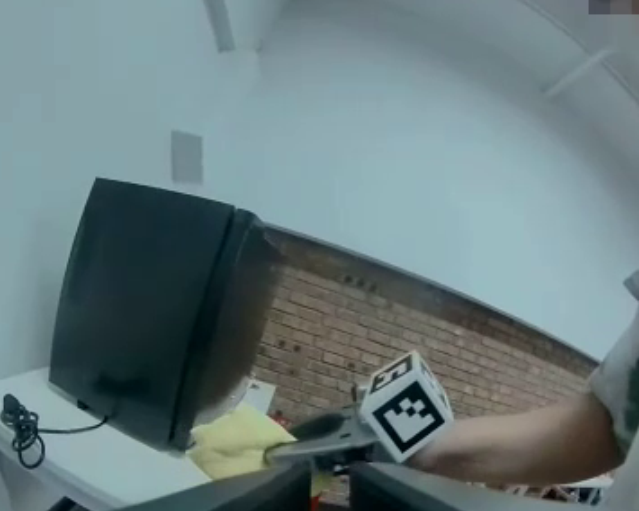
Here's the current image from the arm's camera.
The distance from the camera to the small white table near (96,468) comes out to 10.9 inches.
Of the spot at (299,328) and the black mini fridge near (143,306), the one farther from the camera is the spot at (299,328).
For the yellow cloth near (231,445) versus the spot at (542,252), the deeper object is the spot at (542,252).
